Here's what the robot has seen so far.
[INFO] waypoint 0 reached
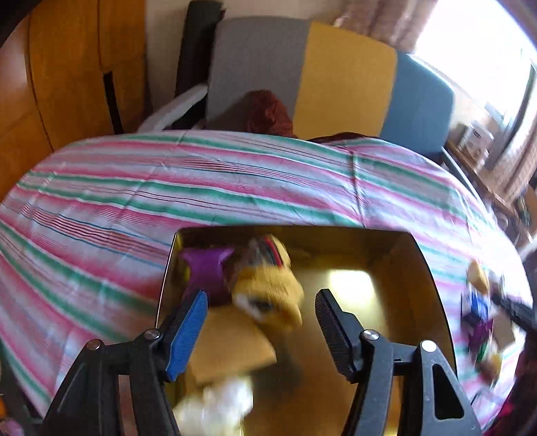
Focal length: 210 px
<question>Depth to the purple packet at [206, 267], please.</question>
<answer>roughly 7.2 inches</answer>
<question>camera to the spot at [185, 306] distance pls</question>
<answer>roughly 3.6 inches</answer>
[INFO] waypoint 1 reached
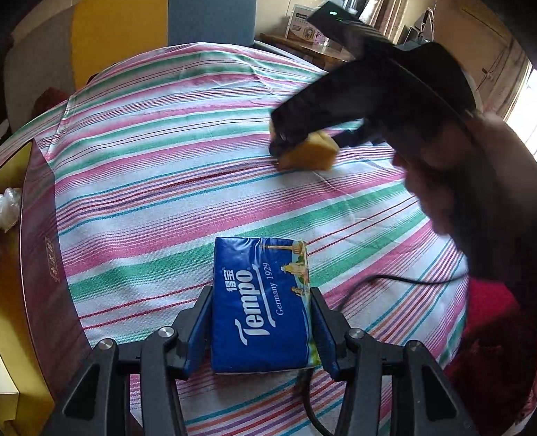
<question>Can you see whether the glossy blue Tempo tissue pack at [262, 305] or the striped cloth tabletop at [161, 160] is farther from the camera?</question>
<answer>the striped cloth tabletop</answer>
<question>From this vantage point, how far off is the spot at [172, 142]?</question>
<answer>roughly 7.6 inches</answer>
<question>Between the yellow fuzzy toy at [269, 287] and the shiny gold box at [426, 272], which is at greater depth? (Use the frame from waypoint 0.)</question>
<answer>the shiny gold box</answer>
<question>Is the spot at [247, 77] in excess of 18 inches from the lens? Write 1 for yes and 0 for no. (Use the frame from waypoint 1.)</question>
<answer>0</answer>
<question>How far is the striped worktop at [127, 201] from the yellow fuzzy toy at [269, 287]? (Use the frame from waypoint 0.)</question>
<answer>roughly 10.3 inches</answer>
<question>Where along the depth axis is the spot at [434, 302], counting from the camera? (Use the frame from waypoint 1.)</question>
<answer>roughly 5.7 inches</answer>
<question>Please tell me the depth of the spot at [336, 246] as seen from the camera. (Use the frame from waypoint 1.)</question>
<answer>roughly 6.3 inches</answer>
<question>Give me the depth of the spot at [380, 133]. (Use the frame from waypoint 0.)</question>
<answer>roughly 30.6 inches</answer>
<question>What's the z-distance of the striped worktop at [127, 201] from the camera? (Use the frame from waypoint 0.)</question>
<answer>roughly 10.8 inches</answer>
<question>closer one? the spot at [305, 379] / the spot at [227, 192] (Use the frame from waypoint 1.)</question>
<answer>the spot at [305, 379]</answer>
